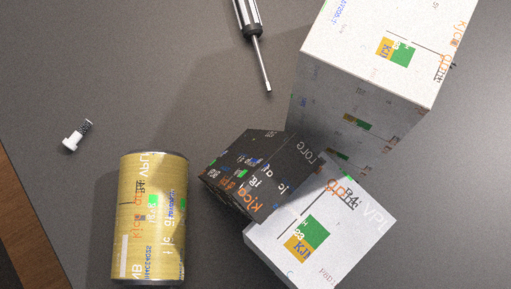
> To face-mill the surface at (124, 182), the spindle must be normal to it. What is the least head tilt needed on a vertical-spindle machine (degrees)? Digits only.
44
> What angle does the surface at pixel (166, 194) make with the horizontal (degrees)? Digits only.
32
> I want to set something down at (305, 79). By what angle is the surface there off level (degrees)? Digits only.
90
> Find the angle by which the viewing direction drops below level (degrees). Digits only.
75
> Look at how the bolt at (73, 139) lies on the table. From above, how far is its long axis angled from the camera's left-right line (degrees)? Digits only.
54
